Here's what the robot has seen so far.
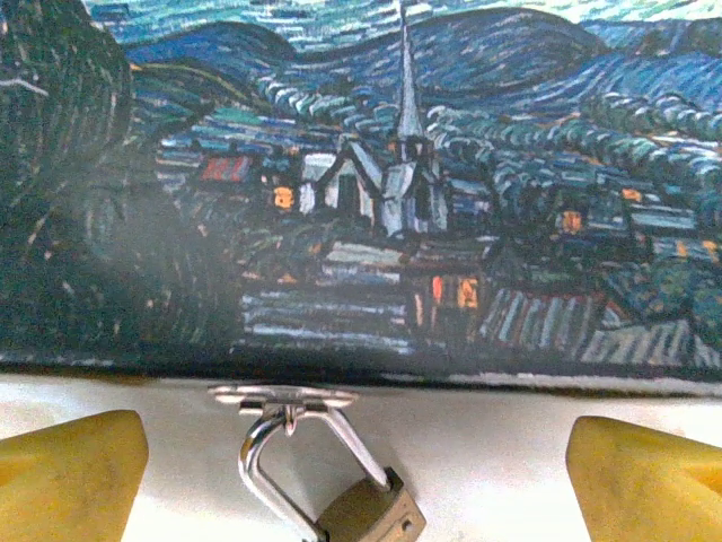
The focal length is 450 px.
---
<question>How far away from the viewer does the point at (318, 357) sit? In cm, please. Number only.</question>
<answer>6.2</answer>
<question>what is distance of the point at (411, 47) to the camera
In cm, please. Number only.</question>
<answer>7.9</answer>
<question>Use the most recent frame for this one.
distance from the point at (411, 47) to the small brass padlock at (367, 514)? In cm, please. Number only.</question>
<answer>11.4</answer>
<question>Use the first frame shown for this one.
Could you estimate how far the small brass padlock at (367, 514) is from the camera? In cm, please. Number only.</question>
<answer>12.1</answer>
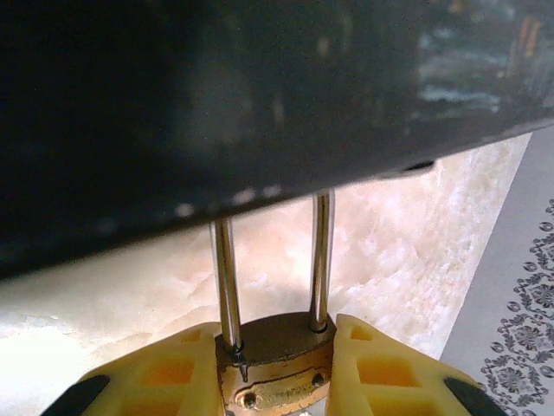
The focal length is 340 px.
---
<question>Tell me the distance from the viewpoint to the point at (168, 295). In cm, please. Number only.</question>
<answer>12.2</answer>
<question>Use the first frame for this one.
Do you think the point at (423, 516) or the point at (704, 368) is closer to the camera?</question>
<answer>point at (704, 368)</answer>
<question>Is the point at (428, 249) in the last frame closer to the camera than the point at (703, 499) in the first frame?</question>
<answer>No.</answer>
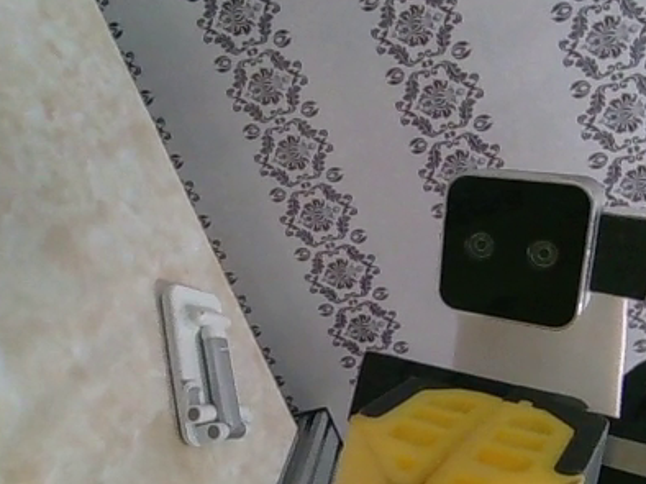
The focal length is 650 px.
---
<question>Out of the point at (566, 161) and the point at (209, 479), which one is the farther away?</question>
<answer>point at (566, 161)</answer>
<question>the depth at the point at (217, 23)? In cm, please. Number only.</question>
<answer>55.1</answer>
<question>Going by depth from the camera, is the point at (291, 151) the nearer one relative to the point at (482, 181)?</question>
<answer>No.</answer>
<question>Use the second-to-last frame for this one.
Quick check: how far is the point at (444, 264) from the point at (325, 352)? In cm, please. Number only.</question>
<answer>30.2</answer>
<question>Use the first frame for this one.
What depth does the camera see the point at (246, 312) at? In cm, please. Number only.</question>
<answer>6.2</answer>
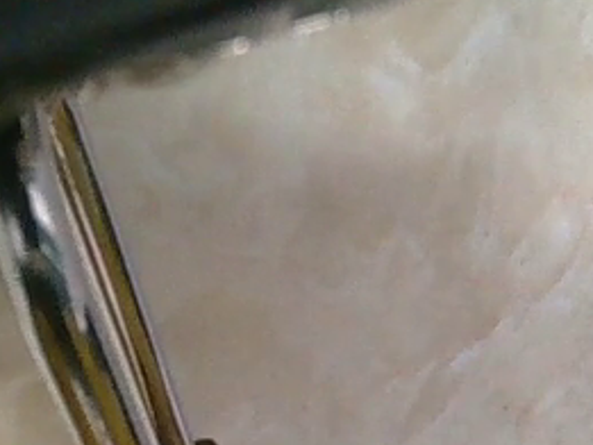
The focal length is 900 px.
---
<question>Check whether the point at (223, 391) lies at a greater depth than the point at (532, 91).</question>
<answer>No.</answer>
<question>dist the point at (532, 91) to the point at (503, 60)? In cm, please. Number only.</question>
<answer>2.0</answer>
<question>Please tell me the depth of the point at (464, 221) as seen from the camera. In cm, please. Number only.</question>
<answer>22.1</answer>
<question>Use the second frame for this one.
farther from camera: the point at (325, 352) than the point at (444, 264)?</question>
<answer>No.</answer>
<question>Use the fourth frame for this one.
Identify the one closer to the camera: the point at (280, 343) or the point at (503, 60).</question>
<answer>point at (280, 343)</answer>
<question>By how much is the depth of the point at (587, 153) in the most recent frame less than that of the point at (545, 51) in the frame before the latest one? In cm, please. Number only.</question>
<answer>23.4</answer>
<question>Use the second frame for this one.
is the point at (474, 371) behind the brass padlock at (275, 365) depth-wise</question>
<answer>Yes.</answer>
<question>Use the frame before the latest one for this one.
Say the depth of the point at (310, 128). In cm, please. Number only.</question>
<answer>56.4</answer>
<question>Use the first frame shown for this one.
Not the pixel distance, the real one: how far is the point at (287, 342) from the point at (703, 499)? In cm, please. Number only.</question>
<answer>6.2</answer>
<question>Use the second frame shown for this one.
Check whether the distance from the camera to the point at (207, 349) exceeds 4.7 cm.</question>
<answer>Yes.</answer>
